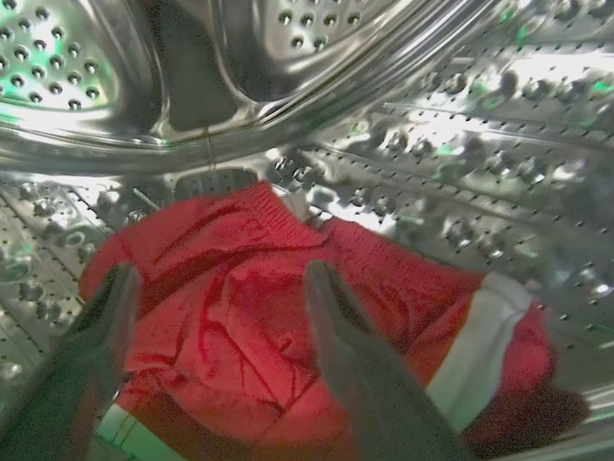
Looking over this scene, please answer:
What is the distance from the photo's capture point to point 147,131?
341 mm

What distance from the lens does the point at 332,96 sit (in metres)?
0.356

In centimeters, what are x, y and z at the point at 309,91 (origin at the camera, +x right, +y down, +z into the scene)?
(0.1, -11.1, 35.7)

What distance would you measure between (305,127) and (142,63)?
0.137 metres

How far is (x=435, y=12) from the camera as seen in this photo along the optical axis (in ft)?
1.073

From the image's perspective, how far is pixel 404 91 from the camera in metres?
0.350

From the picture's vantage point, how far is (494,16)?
319mm

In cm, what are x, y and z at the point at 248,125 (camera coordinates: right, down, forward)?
(-5.0, -8.8, 36.2)

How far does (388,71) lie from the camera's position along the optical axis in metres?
0.348

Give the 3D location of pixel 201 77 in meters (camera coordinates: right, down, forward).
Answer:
(-0.081, -0.118, 0.327)

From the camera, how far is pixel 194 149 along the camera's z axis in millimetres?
353

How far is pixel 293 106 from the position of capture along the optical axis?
36.0cm

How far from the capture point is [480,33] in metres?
0.325

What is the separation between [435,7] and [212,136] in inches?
7.43
